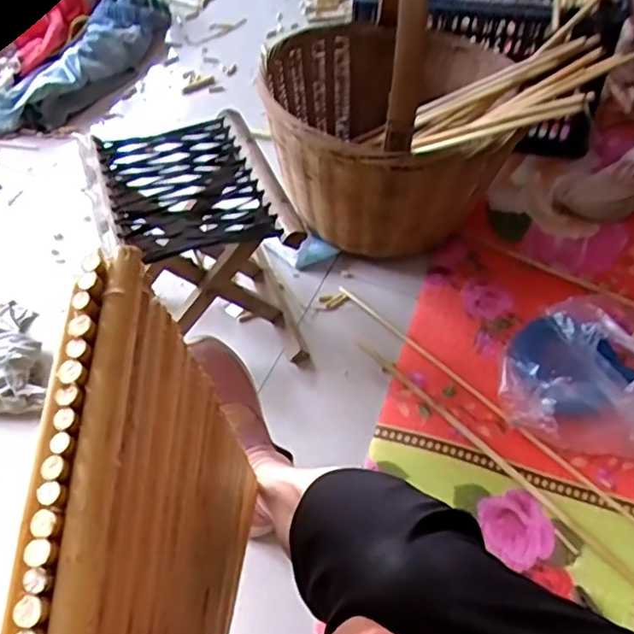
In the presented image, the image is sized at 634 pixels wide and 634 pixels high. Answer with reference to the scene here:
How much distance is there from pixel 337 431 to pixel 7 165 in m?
0.783

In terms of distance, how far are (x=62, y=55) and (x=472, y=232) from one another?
86.3cm

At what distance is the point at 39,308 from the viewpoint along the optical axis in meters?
0.963

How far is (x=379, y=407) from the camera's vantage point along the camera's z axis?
88.2 cm

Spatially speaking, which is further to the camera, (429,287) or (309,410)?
(429,287)

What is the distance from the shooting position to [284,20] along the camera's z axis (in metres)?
1.426

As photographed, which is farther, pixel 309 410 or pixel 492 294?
pixel 492 294

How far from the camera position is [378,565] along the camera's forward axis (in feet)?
1.143

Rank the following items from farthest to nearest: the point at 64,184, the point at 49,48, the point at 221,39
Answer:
the point at 221,39, the point at 49,48, the point at 64,184

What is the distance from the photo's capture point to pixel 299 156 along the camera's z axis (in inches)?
35.44

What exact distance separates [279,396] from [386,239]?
0.934 ft

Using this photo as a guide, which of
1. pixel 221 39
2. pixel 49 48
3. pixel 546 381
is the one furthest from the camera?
pixel 221 39

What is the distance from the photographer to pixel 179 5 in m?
1.441

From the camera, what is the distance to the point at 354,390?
900mm

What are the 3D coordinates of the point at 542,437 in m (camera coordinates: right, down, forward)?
(0.300, 0.160, 0.838)

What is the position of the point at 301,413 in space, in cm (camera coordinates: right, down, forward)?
(-2.2, 13.4, 88.4)

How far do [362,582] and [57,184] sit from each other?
981 mm

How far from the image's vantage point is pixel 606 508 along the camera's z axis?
80.2 cm

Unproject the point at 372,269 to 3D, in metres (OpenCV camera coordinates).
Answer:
(0.091, -0.078, 1.046)

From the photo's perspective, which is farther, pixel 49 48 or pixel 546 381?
pixel 49 48

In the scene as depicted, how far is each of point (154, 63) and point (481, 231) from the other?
79.5 centimetres

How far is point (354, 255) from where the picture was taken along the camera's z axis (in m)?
1.043

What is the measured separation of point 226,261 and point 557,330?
47.9 cm
